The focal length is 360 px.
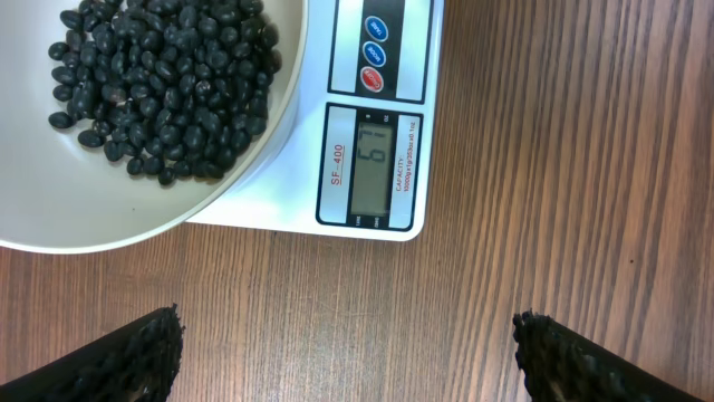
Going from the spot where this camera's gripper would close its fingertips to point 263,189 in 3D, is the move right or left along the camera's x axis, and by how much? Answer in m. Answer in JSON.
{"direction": "left", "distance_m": 0.052}

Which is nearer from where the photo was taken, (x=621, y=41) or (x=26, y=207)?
(x=26, y=207)

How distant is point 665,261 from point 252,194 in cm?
24.9

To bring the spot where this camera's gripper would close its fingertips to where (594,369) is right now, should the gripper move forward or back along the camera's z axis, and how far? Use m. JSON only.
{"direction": "back", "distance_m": 0.025}

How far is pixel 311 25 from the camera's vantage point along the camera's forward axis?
0.649 feet

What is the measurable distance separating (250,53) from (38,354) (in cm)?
23.3

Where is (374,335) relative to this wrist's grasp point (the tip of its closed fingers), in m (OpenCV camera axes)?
(0.010, 0.048, 0.127)

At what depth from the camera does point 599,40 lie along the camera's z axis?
216 millimetres

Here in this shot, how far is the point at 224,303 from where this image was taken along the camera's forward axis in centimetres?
22.4

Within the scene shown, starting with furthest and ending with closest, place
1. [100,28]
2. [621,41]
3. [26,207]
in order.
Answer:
[621,41] > [100,28] > [26,207]

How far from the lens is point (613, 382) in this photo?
0.066m

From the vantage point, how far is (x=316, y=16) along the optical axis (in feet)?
0.649

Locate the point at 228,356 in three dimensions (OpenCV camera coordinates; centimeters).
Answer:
(-8.2, 9.6, 22.5)

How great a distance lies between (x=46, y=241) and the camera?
126 millimetres

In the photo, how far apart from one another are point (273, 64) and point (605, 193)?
0.674 feet

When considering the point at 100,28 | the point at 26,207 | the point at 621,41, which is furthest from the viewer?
the point at 621,41

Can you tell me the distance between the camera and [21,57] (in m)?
0.177

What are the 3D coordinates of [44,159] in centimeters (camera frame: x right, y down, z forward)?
(-15.0, -2.1, 17.1)

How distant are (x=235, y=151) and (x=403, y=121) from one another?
3.61 inches

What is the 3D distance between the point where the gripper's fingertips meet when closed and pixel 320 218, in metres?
0.112

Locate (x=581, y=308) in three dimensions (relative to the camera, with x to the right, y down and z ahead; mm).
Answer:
(136, 65, 220)

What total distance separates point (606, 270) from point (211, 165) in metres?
0.234

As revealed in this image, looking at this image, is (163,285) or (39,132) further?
(163,285)

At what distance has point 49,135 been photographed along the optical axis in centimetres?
17.9

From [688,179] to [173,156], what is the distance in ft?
0.958

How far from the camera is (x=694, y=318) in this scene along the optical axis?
0.717 feet

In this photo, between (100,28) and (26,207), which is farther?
(100,28)
